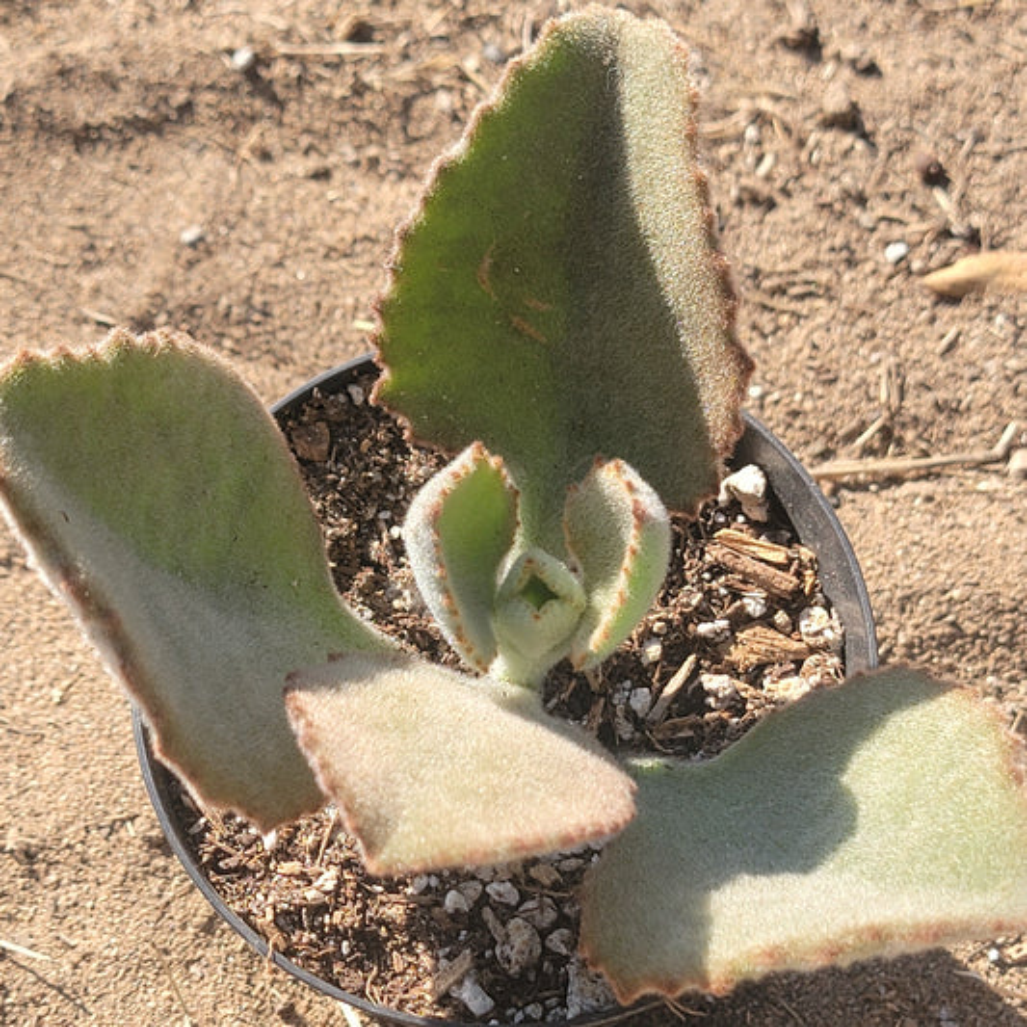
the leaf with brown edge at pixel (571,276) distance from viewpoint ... 0.256 m
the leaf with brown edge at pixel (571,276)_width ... 0.042 m
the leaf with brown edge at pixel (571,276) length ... 0.068 m
